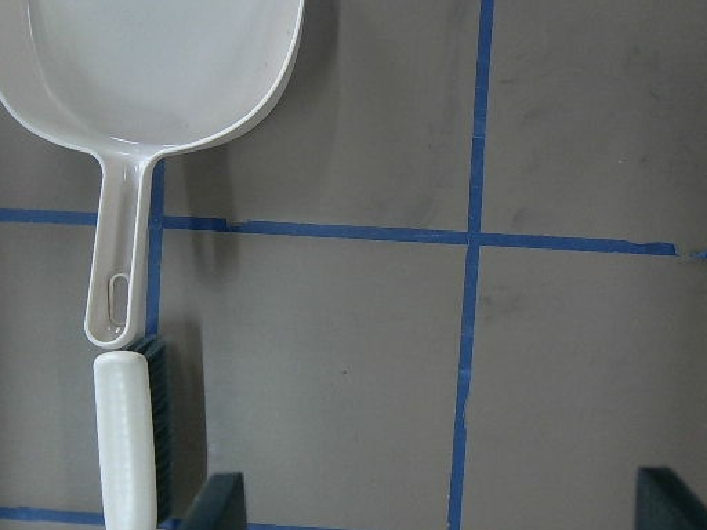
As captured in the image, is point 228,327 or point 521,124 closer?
point 521,124

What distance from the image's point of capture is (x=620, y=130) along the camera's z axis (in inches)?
18.38

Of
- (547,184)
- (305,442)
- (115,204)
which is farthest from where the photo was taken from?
(305,442)

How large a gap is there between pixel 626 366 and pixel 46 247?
0.458 metres

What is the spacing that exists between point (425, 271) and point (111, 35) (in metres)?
0.300

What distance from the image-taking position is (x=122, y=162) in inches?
17.39

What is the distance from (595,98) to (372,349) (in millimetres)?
256

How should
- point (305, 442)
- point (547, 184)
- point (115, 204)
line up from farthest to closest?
point (305, 442) → point (547, 184) → point (115, 204)

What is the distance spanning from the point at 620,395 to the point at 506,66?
0.266 m

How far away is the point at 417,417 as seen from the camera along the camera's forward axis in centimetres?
49.6

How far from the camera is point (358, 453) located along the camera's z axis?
0.503m

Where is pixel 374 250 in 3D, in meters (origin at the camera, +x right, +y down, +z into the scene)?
(0.017, -0.011, 0.490)

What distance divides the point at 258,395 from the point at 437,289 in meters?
0.162

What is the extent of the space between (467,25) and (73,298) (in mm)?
369

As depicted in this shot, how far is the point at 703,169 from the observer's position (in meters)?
0.463

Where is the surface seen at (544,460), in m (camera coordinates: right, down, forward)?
(0.148, 0.152, 0.490)

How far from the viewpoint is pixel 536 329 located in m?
0.483

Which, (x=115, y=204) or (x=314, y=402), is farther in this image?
(x=314, y=402)

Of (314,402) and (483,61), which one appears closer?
(483,61)

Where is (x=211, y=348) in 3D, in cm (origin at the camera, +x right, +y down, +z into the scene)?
(-11.0, 6.5, 50.7)

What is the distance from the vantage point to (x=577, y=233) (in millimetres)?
475

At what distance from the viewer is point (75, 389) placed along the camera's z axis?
1.701 ft

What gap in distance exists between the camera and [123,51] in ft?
1.622
